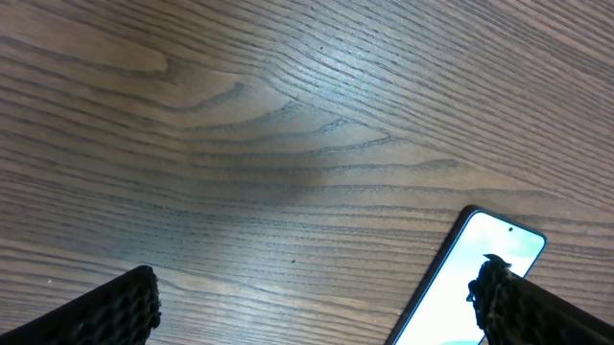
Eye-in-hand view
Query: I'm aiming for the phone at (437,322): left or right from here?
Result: right
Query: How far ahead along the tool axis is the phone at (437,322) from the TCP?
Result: 0.095 m
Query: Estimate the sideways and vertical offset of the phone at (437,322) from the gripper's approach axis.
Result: 0.101 m to the right, 0.139 m down
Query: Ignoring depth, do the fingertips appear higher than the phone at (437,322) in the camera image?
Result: yes
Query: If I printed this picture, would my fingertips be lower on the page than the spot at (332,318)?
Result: no
